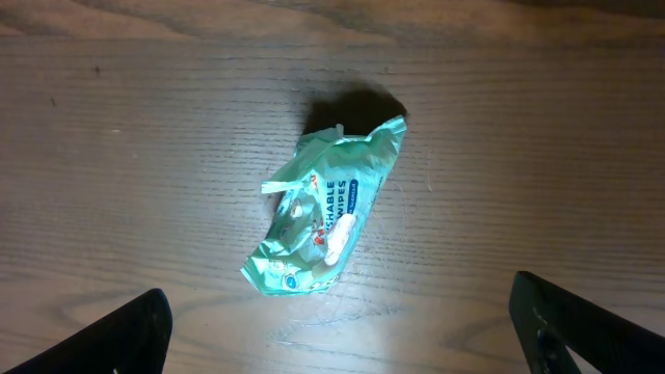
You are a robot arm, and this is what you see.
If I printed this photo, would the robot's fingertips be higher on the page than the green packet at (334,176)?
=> no
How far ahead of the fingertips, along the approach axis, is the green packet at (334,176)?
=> 71 millimeters
